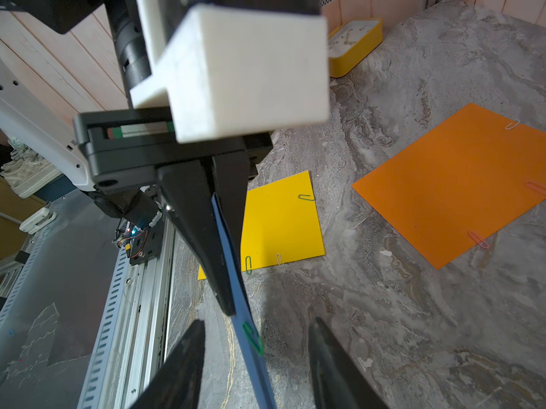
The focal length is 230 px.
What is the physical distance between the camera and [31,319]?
48.1 cm

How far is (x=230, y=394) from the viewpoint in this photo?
27.5cm

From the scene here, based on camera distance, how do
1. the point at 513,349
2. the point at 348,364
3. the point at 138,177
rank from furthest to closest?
1. the point at 513,349
2. the point at 138,177
3. the point at 348,364

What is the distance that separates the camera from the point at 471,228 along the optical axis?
0.282 metres

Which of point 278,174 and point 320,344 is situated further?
point 278,174

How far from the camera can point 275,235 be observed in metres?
0.370

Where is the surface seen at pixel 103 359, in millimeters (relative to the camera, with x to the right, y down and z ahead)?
(-282, 240, 364)

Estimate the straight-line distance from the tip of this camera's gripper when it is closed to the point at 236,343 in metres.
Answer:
0.246

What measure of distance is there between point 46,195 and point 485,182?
111.3cm

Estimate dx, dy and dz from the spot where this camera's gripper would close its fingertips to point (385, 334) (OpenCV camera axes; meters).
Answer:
(0.126, 0.081, 0.161)

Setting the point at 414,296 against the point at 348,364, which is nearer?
the point at 348,364

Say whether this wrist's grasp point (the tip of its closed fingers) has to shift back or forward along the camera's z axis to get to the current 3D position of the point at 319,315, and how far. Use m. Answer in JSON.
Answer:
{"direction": "forward", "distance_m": 0.193}

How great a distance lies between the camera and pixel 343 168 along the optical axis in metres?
0.393

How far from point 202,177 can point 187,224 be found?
21 mm

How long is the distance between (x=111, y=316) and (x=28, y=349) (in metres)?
0.219

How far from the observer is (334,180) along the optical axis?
388mm

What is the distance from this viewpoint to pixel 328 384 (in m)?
0.077

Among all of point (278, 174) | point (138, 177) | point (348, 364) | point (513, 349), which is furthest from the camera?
point (278, 174)

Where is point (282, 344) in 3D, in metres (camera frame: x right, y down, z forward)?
(0.010, 0.161, 0.286)

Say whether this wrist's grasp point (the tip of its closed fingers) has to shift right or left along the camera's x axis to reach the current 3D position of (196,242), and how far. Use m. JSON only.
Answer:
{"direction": "left", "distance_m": 0.031}

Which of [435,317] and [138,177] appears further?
[435,317]

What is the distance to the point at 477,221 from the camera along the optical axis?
0.284 meters

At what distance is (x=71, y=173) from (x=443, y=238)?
52.2 cm

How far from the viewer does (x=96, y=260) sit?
50.6cm

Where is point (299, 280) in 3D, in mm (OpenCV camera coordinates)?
(35, 97, 320)

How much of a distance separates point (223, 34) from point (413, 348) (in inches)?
11.87

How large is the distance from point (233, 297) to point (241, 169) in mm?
62
